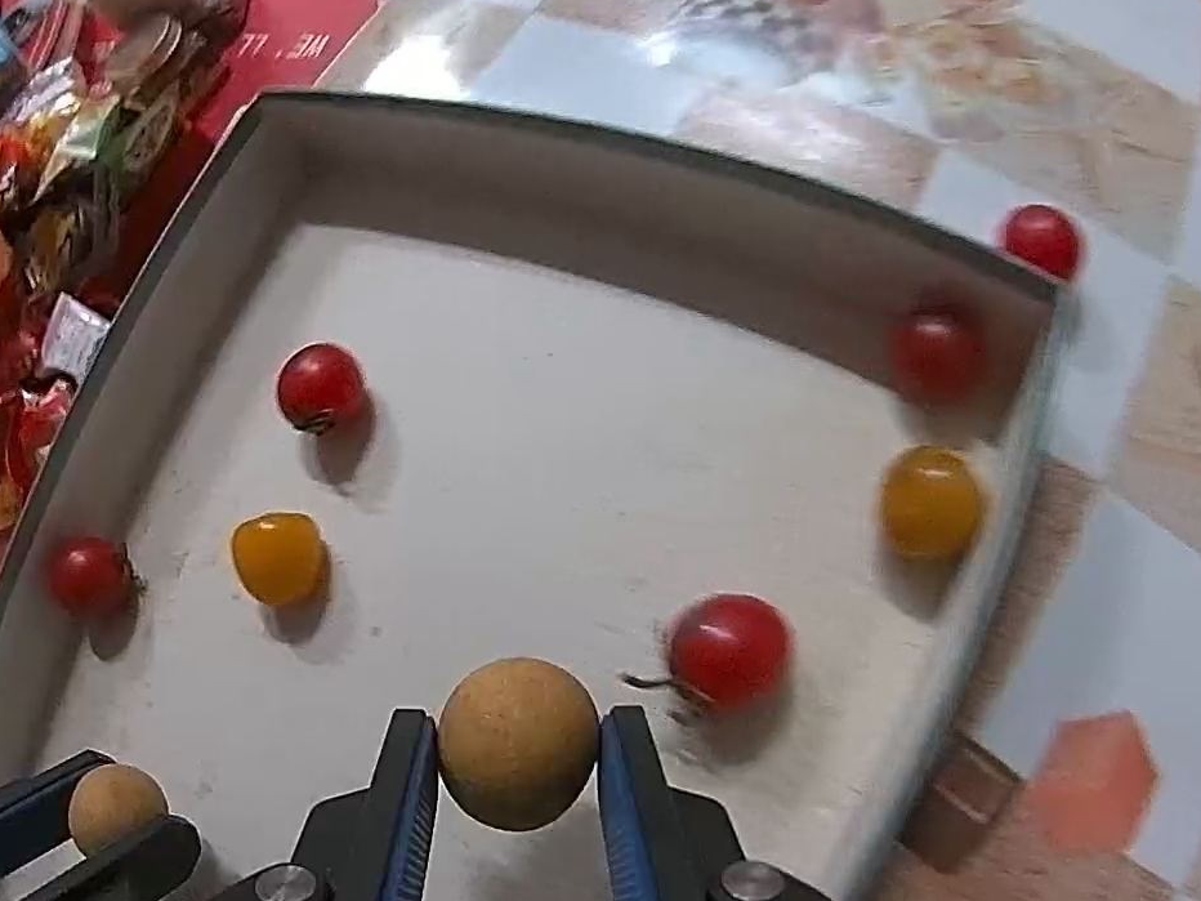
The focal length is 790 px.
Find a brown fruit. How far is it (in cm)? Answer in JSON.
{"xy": [521, 717], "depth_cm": 11.1}
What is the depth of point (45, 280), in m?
0.474
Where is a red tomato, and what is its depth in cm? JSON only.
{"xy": [321, 392], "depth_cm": 17.6}
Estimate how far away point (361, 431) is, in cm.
19.1
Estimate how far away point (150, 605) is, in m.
0.202
